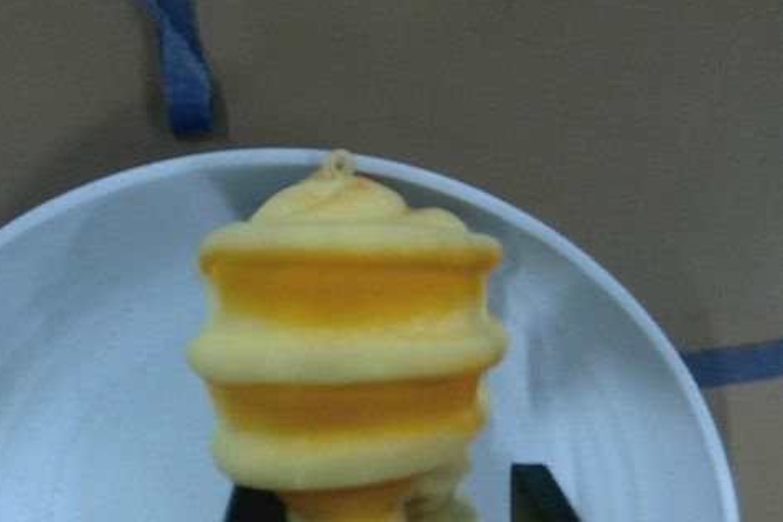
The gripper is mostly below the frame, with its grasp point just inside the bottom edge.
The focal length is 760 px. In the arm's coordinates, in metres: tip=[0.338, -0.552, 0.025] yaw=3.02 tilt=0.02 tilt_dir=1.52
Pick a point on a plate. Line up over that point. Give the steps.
Plate: pixel (18, 453)
Going straight down, the gripper lands at: (392, 513)
Offset right in the picture: about -0.088 m
Offset up in the picture: about 0.004 m
Picture right, in the arm's axes = (cos(yaw), sin(yaw)) = (cos(3.02), sin(3.02)) = (-0.993, 0.121)
Picture up, in the arm's axes = (-sin(yaw), cos(yaw)) = (-0.121, -0.993)
Move = offset right * picture right + offset up * picture up = -0.088 * (-0.993, 0.121) + 0.004 * (-0.121, -0.993) = (0.087, -0.015) m
New position = tip + move = (0.338, -0.552) + (0.087, -0.015) = (0.425, -0.567) m
Distance to move = sqrt(0.087^2 + (-0.015)^2) = 0.088 m
Already lined up (within 0.02 m)? 0.088 >= 0.02, so no
